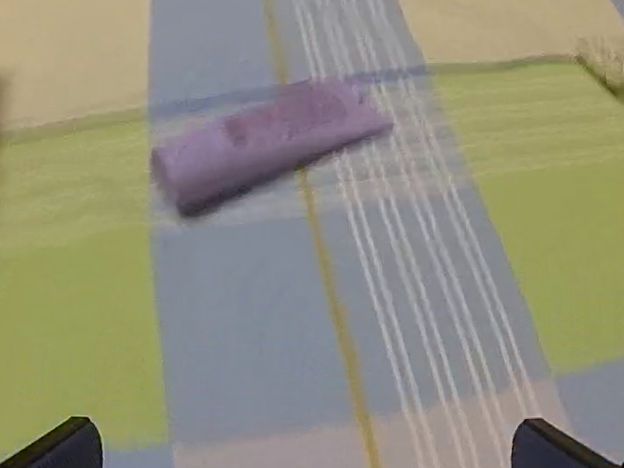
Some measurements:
Input: Do you know how wide the purple tube is?
Output: 1.3 inches.
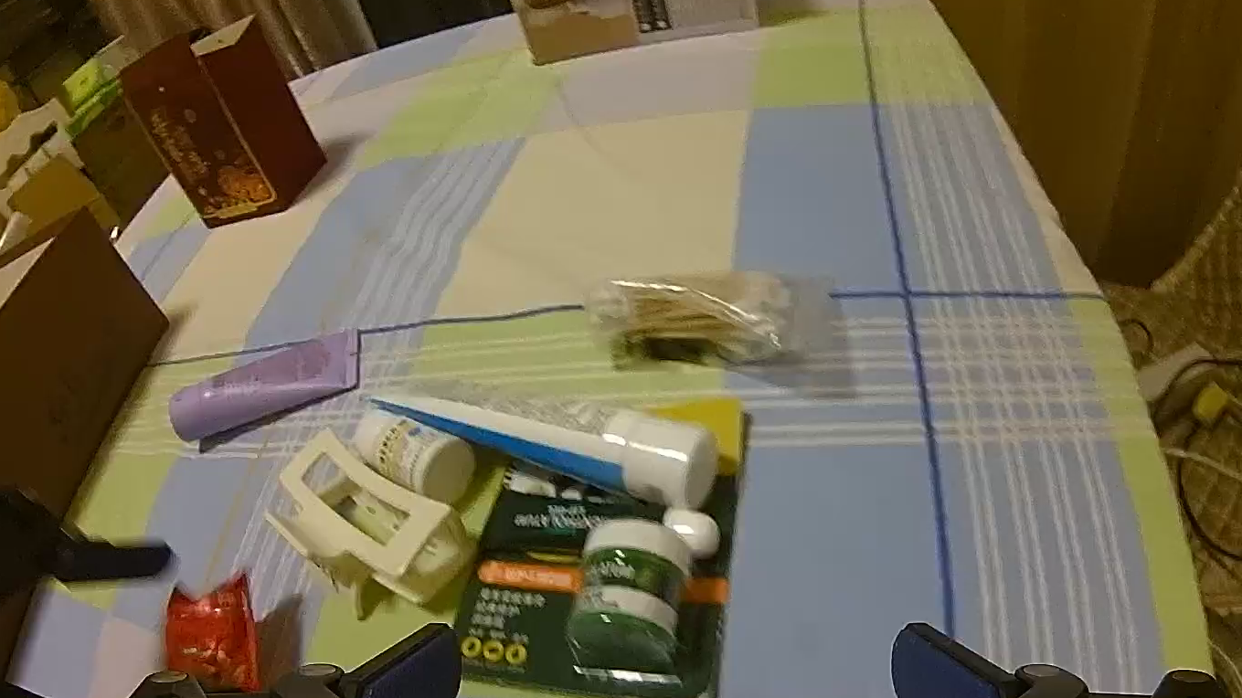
Input: Do you know how wide the hard little salve jar at pixel column 633, row 565 is?
Output: 1.2 inches.
